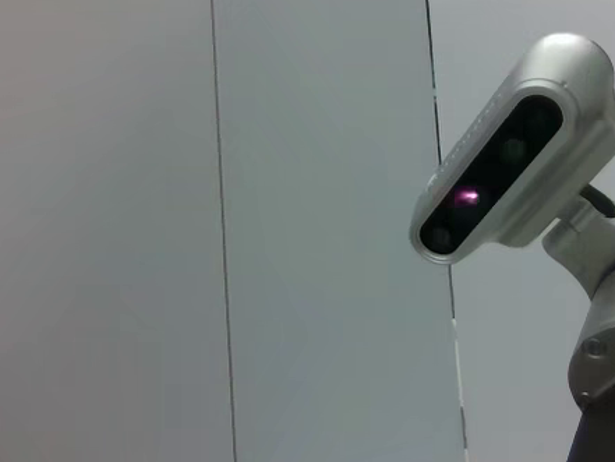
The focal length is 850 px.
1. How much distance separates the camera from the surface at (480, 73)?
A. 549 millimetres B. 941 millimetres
B
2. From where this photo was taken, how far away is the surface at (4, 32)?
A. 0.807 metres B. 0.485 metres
B
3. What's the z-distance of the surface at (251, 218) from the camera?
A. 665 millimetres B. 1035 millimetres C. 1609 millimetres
A
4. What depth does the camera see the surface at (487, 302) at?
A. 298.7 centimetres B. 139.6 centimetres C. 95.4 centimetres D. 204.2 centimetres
C
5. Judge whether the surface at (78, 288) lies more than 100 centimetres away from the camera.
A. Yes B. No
B
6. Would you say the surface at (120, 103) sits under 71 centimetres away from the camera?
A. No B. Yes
B
